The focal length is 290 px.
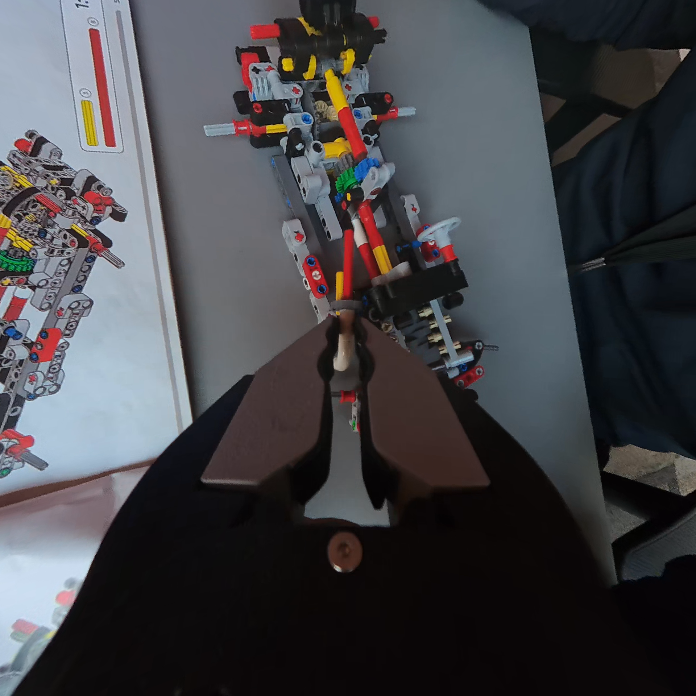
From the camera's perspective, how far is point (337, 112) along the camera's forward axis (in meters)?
0.147

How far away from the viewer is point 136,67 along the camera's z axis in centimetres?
15.5

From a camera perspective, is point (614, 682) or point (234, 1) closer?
point (614, 682)

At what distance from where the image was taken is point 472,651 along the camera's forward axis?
4.0cm

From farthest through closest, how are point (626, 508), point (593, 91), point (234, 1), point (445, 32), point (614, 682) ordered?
point (626, 508)
point (593, 91)
point (445, 32)
point (234, 1)
point (614, 682)

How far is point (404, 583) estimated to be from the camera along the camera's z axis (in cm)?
4.6

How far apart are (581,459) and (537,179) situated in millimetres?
239

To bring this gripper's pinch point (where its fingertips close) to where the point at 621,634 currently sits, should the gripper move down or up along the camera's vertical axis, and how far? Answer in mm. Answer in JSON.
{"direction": "down", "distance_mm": 58}

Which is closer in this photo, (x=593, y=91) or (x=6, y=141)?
(x=6, y=141)

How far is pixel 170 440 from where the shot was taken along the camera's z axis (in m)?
0.145

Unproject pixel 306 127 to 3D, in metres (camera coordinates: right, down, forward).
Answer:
(-0.021, -0.113, 0.150)

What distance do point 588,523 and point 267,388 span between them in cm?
29.4

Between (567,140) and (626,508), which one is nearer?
(626,508)

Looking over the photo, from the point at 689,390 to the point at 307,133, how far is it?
12.67 inches

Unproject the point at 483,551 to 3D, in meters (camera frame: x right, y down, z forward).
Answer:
(0.023, 0.035, 0.050)

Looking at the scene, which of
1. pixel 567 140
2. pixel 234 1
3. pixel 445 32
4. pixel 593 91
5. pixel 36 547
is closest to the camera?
pixel 36 547

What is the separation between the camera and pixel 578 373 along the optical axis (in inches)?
9.77

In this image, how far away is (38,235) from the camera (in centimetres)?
13.5

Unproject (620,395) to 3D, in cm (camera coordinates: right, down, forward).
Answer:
(25.5, 4.5, 27.3)

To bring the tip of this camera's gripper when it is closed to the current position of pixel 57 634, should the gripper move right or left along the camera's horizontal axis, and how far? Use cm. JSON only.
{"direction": "left", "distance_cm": 4.4}

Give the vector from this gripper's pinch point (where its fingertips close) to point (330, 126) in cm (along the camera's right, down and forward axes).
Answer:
(-0.9, -10.5, 0.6)

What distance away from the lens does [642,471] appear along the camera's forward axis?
1.216 m

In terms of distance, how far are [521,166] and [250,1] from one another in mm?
226

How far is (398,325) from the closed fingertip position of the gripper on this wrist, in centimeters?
2.7

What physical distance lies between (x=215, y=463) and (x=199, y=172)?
0.546ft

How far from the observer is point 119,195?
0.148 m

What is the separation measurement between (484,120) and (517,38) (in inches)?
3.93
